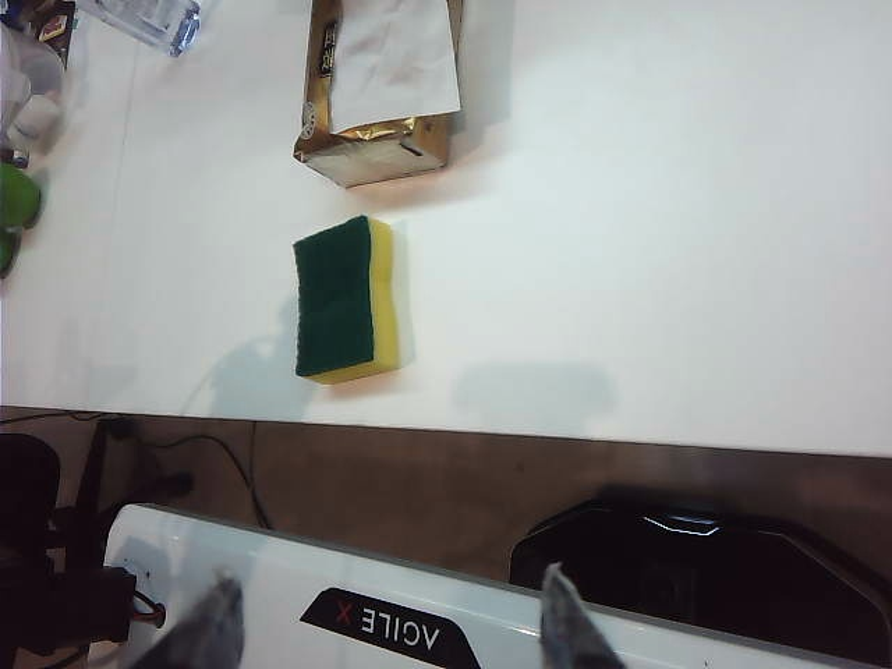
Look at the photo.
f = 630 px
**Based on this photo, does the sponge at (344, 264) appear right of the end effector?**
no

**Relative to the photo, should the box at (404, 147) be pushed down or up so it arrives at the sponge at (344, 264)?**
down

